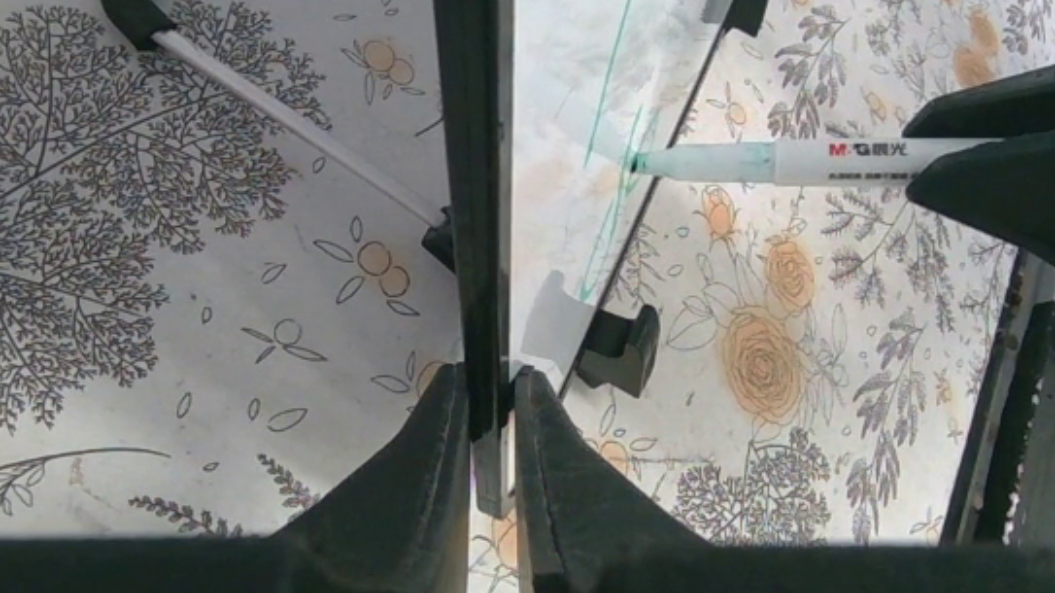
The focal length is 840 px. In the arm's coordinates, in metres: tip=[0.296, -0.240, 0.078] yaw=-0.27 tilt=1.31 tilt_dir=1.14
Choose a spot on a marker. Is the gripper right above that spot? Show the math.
Marker: at (834, 162)
Spot straight below the gripper: (353, 446)
Offset right in the picture ~ 0.060 m
Offset up in the picture ~ 0.048 m
Picture right, in the arm's axes = (cos(yaw), sin(yaw)) = (cos(-0.27), sin(-0.27)) = (0.964, -0.267)
Picture up, in the arm's axes = (-sin(yaw), cos(yaw)) = (0.267, 0.964)
Move = offset right * picture right + offset up * picture up = 0.060 * (0.964, -0.267) + 0.048 * (0.267, 0.964) = (0.071, 0.030) m
Target = tip + move = (0.296, -0.240) + (0.071, 0.030) = (0.367, -0.210) m
Distance to move = sqrt(0.071**2 + 0.030**2) = 0.077 m
Lined up (within 0.02 m)? 0.077 >= 0.02, so no
